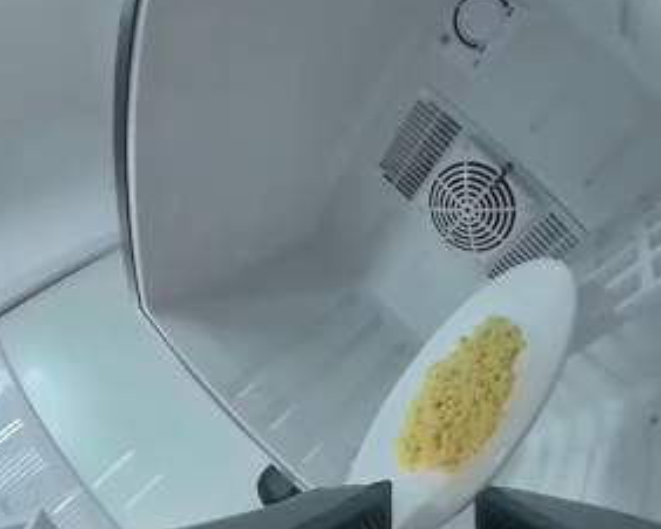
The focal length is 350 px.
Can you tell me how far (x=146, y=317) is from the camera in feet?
1.080

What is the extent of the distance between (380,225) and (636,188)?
24.1 centimetres

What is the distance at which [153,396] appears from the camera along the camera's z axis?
53.02 inches

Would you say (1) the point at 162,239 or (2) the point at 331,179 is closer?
(1) the point at 162,239

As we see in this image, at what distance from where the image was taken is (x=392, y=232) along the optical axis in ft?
1.190

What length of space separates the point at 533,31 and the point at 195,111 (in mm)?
228

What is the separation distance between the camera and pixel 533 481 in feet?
0.915

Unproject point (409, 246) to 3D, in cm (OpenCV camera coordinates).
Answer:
(7.9, -1.9, 35.6)

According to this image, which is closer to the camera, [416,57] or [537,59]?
[537,59]

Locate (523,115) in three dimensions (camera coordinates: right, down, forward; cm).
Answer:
(13.8, -11.8, 23.3)

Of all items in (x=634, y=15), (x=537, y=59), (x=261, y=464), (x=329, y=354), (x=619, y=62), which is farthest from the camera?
(x=261, y=464)

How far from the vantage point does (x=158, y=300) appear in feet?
1.047

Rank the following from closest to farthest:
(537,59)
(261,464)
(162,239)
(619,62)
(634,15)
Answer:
(634,15), (619,62), (537,59), (162,239), (261,464)

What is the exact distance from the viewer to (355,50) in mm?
254

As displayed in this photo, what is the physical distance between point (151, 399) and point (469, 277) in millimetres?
1422

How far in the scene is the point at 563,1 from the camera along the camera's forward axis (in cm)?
17.5

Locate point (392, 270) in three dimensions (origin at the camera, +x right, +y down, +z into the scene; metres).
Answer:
(0.066, 0.006, 0.381)

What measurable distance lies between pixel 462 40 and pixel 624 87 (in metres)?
0.126

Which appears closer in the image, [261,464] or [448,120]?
[448,120]

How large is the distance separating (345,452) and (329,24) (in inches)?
13.02

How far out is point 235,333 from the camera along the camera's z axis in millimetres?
334

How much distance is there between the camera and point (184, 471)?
119.1cm

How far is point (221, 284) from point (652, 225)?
13.85 inches
